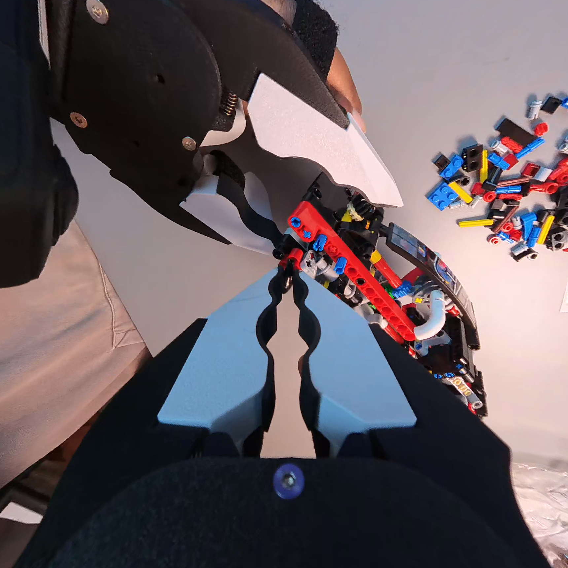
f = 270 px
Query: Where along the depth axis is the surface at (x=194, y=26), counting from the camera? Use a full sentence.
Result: Along the camera's viewing axis, the surface at (x=194, y=26) is 89 millimetres out.
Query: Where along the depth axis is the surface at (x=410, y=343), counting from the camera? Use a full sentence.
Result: Along the camera's viewing axis, the surface at (x=410, y=343) is 183 millimetres out.
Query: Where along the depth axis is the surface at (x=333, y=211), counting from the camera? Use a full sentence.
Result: Along the camera's viewing axis, the surface at (x=333, y=211) is 147 millimetres out.
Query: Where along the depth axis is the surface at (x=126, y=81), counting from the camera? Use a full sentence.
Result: Along the camera's viewing axis, the surface at (x=126, y=81) is 101 millimetres out.
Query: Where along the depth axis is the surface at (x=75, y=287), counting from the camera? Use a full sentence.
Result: Along the camera's viewing axis, the surface at (x=75, y=287) is 298 millimetres out.
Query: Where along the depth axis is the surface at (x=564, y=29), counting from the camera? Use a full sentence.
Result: Along the camera's viewing axis, the surface at (x=564, y=29) is 158 millimetres out.
